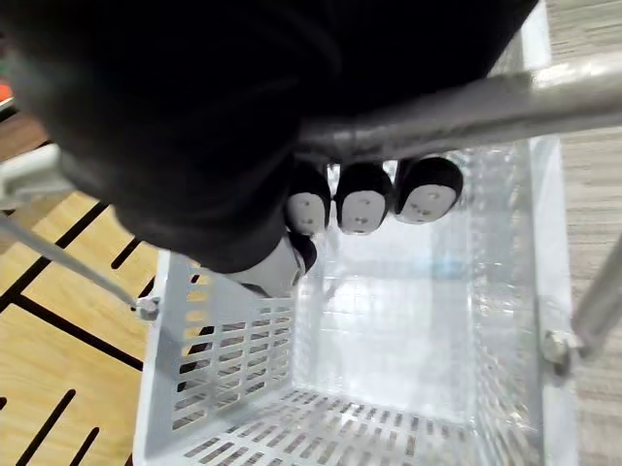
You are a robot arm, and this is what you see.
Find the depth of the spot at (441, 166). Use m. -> 0.083 m
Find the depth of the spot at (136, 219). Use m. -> 0.064 m
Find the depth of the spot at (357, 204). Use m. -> 0.087 m
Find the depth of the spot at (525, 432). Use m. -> 0.133 m
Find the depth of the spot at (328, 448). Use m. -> 0.251 m
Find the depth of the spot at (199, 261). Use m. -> 0.080 m
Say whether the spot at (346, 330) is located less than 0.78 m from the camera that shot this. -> yep
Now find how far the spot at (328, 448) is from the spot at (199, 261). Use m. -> 0.246 m
